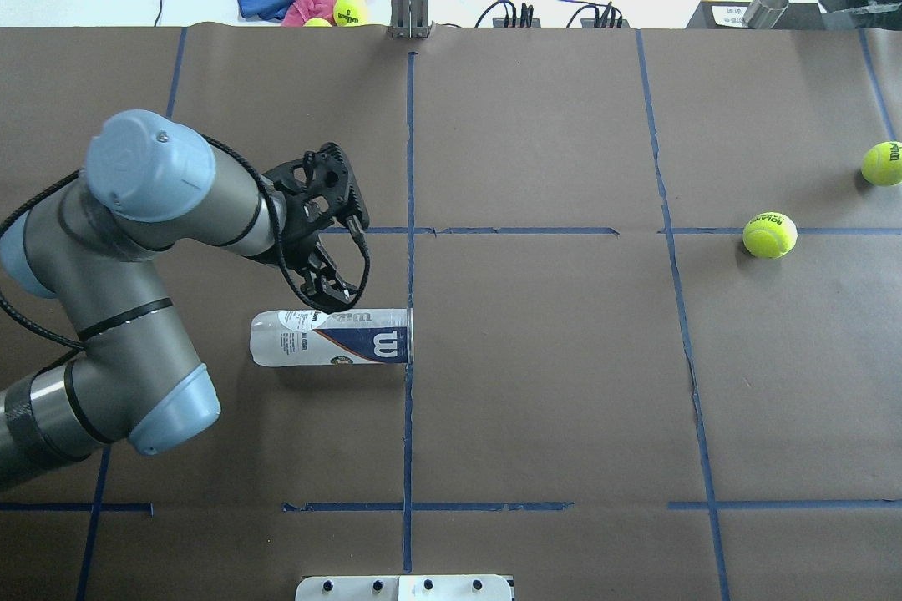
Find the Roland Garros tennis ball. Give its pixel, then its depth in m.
(767, 234), 0.837 m
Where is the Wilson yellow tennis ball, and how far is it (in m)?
(886, 163), 0.891 m
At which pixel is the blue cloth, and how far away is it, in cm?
(250, 10), 117.4 cm
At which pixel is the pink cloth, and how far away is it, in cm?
(301, 11), 115.9 cm
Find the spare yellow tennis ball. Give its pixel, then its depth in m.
(347, 12), 1.120 m
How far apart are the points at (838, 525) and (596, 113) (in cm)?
69.1
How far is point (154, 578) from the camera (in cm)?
72.0
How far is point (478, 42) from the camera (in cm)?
102.9
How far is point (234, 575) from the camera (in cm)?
72.4
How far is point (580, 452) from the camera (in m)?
0.785
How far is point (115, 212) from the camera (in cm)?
42.5
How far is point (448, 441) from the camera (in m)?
0.786
